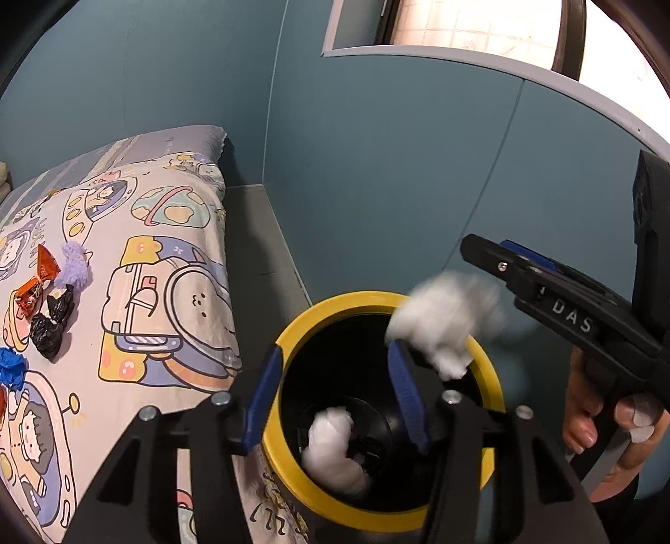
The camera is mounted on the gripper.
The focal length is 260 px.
Operator: the spot at pixel (276, 182) further from lens than the spot at pixel (340, 257)
(yes/no)
Robot: yes
Operator: the spot at pixel (205, 171) further from lens than the spot at pixel (153, 194)
(yes/no)
Robot: yes
Operator: the spot at pixel (458, 257) further from lens than the spot at pixel (124, 352)
(yes/no)
Robot: yes
Operator: Please report the distance between the lens and the spot at pixel (440, 97). Give it in centimetres. Just the number.
Robot: 28
Operator: What distance is there between the spot at pixel (440, 97) and the spot at pixel (276, 182) in centimetres? Just the number.
Robot: 112
Operator: Not the pixel distance, the real one: how far is the spot at pixel (458, 257) from the spot at pixel (340, 257) in centimetres? Just the number.
Robot: 40
